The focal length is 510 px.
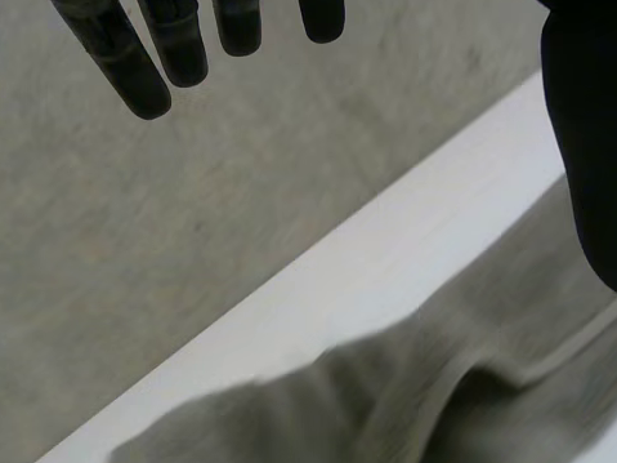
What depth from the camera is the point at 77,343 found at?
0.55 metres

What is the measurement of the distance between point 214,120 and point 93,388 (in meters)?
0.32

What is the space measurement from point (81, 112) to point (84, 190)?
0.08m

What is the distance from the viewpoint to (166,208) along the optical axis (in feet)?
1.81

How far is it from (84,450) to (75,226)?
23.0cm

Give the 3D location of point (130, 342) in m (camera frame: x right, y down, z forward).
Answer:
(-0.194, 0.121, 0.563)

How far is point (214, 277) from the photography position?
1.915ft

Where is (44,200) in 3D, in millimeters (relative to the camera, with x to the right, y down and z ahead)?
(-260, -31, 512)

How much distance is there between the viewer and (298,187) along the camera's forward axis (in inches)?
23.29

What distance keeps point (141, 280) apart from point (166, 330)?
2.57 inches

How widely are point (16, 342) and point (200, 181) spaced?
0.25 m

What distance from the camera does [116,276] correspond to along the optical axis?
0.55 metres

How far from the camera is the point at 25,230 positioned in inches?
20.13

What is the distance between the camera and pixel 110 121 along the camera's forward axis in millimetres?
519

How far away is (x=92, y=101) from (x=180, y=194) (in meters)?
0.12

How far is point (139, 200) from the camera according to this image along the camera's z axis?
1.779ft

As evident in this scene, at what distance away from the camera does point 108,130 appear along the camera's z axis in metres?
0.52

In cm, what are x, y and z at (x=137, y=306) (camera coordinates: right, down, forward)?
(-18.6, 8.1, 56.0)
